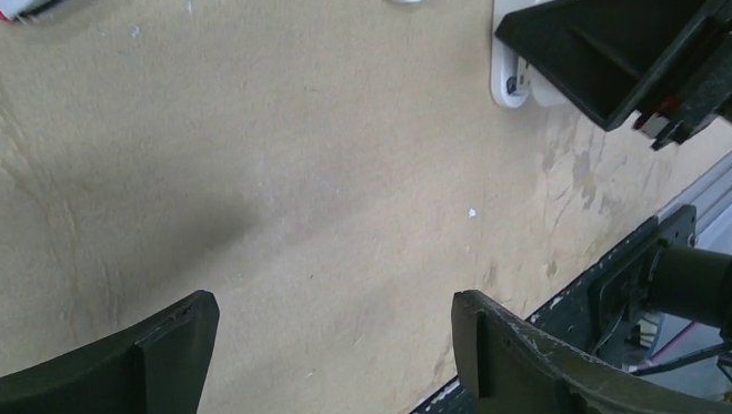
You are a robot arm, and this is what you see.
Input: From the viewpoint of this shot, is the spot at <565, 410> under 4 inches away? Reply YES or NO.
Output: YES.
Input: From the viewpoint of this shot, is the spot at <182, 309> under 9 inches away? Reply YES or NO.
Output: YES.
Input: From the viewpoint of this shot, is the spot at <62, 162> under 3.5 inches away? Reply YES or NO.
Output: NO.
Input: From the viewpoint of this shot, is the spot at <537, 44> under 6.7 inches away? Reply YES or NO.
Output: NO.
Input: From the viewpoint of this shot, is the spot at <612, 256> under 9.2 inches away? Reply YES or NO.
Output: NO.
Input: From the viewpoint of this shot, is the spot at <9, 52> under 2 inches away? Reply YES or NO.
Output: NO.
